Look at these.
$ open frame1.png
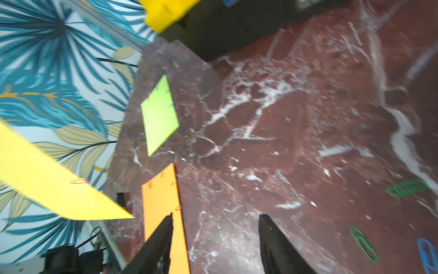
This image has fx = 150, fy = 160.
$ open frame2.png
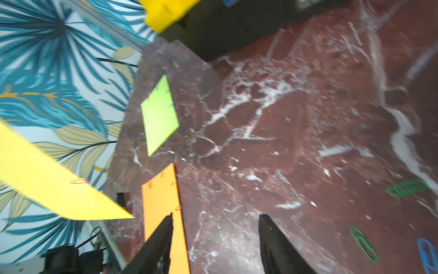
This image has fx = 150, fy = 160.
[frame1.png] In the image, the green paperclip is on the right.
